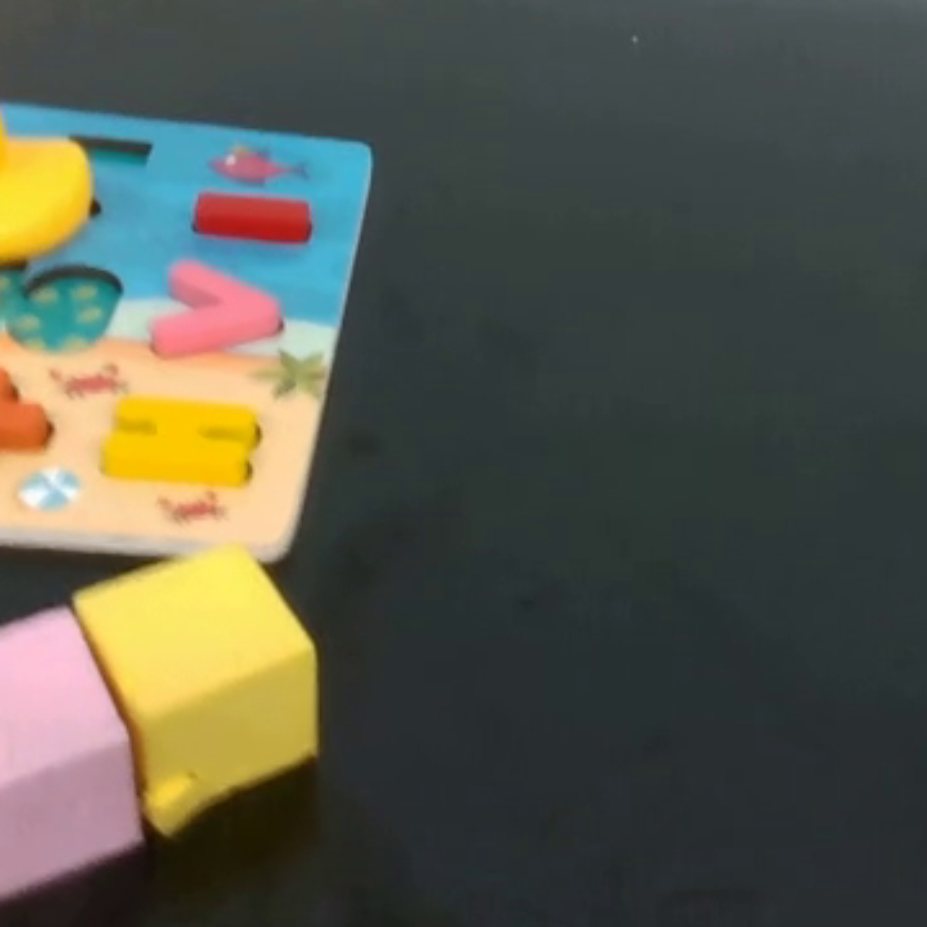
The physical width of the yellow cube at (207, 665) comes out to 3.6cm.
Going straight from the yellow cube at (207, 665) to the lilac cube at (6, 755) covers 3.6cm.
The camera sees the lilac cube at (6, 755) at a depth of 26.4cm.
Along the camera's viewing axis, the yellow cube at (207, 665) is 28.2cm out.
